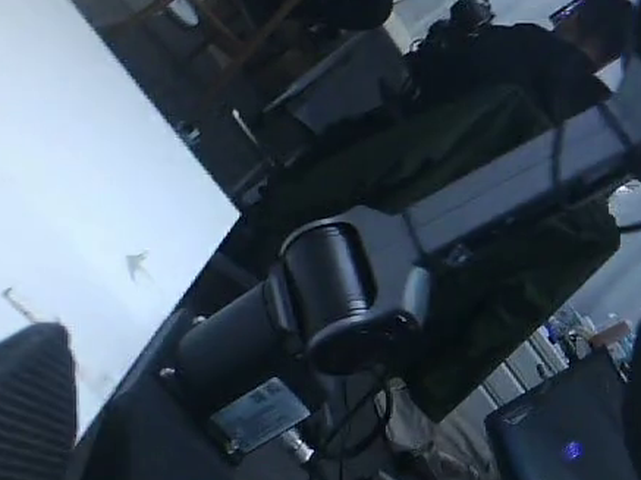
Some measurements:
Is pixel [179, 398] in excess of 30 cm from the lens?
yes
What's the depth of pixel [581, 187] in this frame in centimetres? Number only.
44.1
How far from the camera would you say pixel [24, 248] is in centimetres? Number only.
48.9
